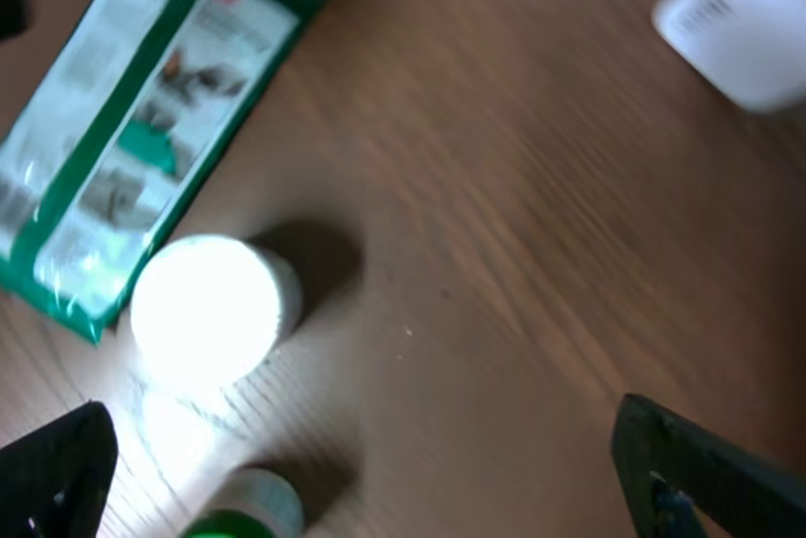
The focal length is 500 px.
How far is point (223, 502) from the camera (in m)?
0.294
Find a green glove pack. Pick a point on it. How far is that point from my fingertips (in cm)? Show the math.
Where the fingertips would meet: pixel (352, 443), depth ~ 9.5 cm
Green glove pack: pixel (72, 204), depth ~ 32.9 cm
Ahead = object depth - fingertip depth = 32.9 - 9.5 = 23.4 cm
Right of the fingertips ~ -18.8 cm
Down from the fingertips ~ -7.3 cm
Total distance = sqrt(ahead**2 + right**2 + down**2) = sqrt(23.4**2 + (-18.8)**2 + (-7.3)**2) = 30.9 cm
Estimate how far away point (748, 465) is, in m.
0.067
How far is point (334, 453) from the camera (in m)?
0.336
